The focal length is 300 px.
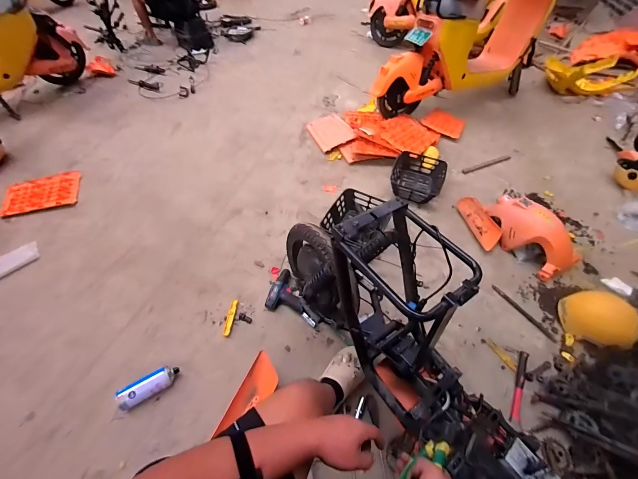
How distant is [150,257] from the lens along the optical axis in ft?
4.51

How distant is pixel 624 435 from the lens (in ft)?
3.31

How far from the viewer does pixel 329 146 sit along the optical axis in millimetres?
1987

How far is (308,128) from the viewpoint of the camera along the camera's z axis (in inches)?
84.52

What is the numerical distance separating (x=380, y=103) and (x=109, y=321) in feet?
6.85

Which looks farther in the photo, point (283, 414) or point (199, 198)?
point (199, 198)

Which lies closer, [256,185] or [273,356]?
[273,356]

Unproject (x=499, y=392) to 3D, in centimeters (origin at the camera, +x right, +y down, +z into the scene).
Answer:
(66.5, 56.4, 108.9)

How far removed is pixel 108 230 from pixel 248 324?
0.89m

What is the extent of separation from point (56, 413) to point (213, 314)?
55.1 cm

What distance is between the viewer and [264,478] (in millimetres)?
397

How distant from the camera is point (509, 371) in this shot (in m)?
1.13

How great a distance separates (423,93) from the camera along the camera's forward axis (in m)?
2.20

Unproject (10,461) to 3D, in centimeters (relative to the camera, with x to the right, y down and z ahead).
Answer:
(-91.8, 65.8, 87.9)

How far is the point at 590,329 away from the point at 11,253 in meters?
2.49

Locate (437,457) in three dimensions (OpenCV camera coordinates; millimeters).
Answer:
(215, 395, 537)

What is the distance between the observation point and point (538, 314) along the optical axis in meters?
1.32

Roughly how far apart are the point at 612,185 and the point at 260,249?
2.43 m

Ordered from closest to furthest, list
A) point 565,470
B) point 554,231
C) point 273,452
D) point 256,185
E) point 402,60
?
point 273,452, point 565,470, point 554,231, point 256,185, point 402,60

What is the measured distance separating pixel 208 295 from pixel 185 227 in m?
0.45

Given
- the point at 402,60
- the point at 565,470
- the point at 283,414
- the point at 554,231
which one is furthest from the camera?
the point at 402,60

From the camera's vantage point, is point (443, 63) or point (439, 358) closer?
point (439, 358)

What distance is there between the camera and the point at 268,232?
1500 mm
